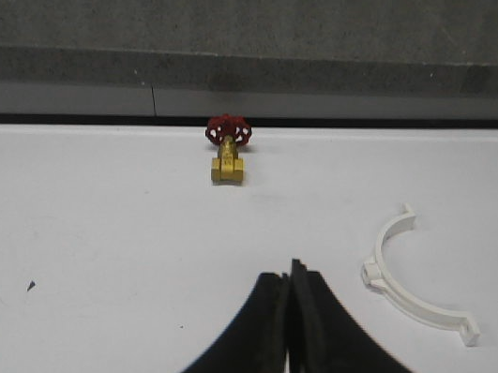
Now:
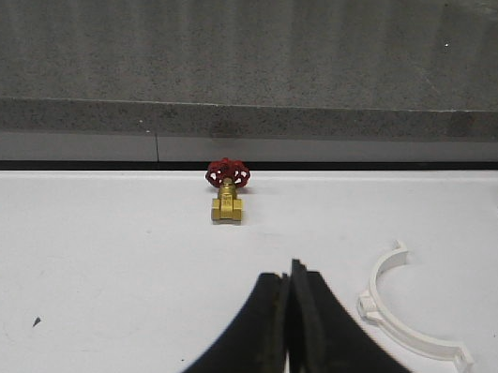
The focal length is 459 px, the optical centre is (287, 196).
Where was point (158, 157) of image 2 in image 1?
[155, 112]
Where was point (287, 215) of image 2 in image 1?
[290, 175]
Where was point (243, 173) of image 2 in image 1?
[244, 131]
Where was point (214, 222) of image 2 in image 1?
[214, 183]
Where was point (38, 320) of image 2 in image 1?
[33, 283]
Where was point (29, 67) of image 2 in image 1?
[14, 11]
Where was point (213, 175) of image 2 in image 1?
[213, 132]
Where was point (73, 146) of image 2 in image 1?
[64, 98]
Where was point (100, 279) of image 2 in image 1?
[96, 242]
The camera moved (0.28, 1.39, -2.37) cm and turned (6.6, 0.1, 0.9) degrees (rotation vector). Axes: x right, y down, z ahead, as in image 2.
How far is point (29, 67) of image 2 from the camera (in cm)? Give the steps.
Same point in image 1: (14, 11)
Lens distortion: small
With the camera's turn undone = (14, 11) rotated by (-6.6, -0.1, -0.9) degrees = (21, 74)
Disparity in x = 21 - 29 = -8 px, too small to triangulate
Estimated depth ~ 56.2 cm
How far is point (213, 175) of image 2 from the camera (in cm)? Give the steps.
Same point in image 1: (213, 132)
Lens distortion: small
With the camera's turn undone = (213, 132) rotated by (-6.6, -0.1, -0.9) degrees = (212, 186)
Disparity in y = 186 - 175 = 11 px
Pixels from centre = 186 - 196 = -10 px
Depth = (focal length * move down - pixels from centre * move ahead) / disparity = (459 * 1.39 - (-10) * (-2.37)) / 11 = (638.01 - 23.7) / 11 = 614.31 / 11 = 55.8 cm
